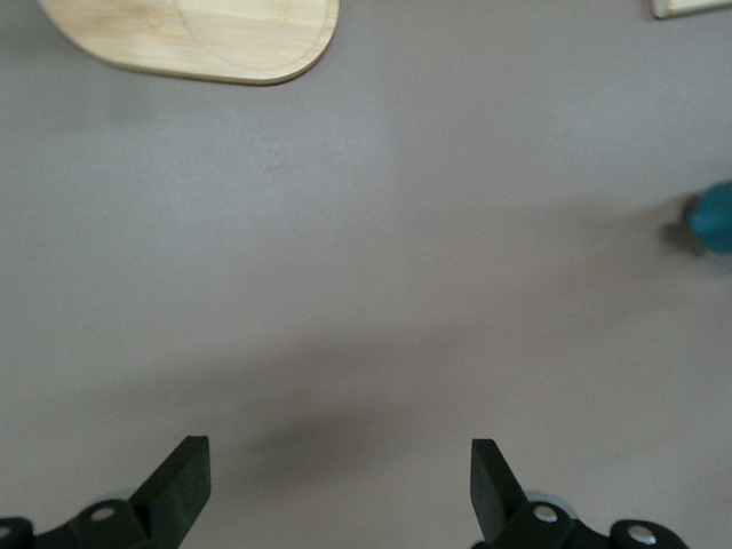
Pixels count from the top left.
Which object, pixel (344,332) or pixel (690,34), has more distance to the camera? Pixel (690,34).
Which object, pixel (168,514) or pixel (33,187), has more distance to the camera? Pixel (33,187).
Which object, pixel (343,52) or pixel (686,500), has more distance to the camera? Pixel (686,500).
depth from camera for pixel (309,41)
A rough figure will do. ~0.36 m.
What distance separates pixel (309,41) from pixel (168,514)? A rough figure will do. ~0.35 m.
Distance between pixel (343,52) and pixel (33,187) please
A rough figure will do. ~0.26 m.
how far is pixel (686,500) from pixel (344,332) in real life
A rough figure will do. ~0.44 m.
